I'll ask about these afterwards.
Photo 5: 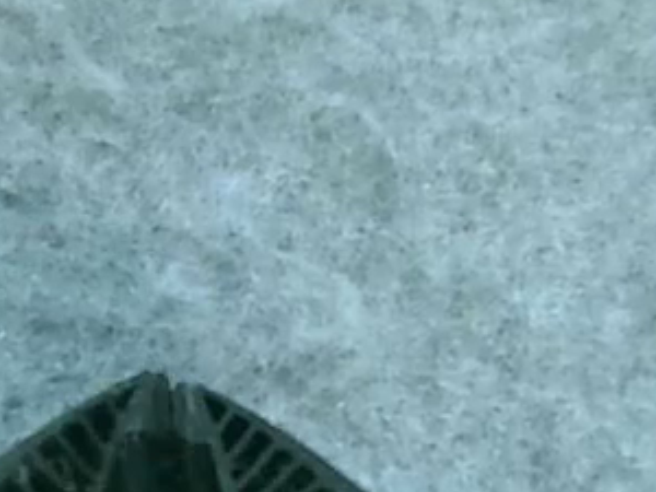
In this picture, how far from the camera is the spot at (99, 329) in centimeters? 15 cm.
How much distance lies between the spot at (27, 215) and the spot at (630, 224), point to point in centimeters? 9 cm.
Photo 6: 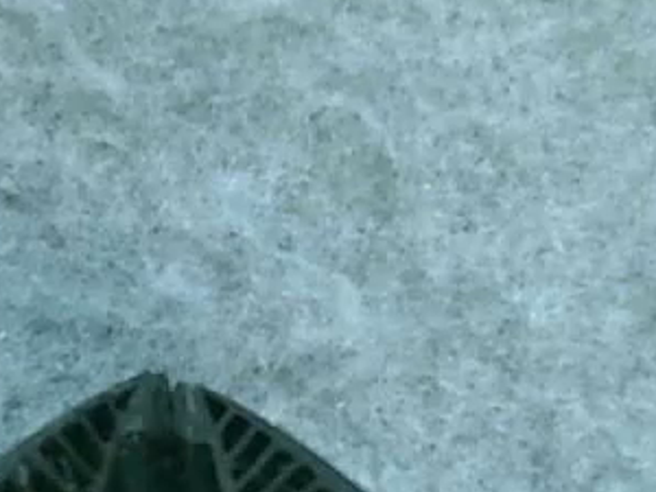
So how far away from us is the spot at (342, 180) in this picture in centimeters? 16 cm.
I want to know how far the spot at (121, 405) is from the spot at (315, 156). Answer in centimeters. 5 cm.
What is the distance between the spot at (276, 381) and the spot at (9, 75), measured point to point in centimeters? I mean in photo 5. 6 cm.
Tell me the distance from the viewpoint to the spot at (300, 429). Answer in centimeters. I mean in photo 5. 15 cm.
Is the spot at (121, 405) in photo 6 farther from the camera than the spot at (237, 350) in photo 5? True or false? False.
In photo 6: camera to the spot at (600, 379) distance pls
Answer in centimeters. 15 cm.
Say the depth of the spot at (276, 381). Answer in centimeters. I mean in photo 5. 15 cm.
